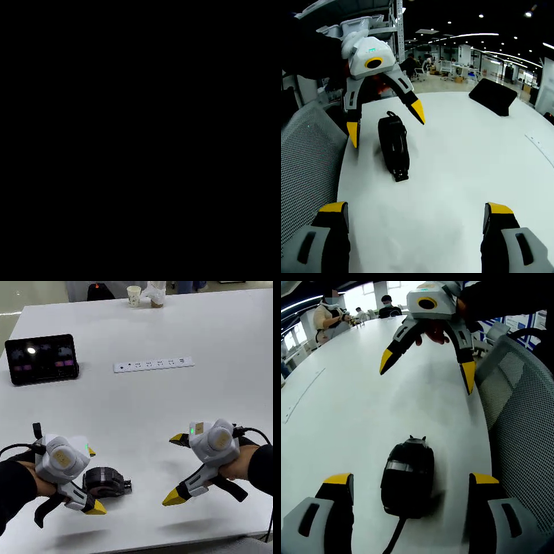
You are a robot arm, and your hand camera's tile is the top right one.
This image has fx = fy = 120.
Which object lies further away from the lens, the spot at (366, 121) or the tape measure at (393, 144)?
the spot at (366, 121)

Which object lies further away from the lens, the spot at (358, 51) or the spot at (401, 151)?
the spot at (401, 151)

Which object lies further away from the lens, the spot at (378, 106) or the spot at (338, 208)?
the spot at (378, 106)

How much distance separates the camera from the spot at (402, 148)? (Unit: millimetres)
192 mm

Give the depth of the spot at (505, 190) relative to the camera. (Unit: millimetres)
162 mm

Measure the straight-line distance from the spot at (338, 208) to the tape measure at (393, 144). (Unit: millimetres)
130 mm

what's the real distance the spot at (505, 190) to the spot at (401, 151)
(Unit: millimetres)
204 mm

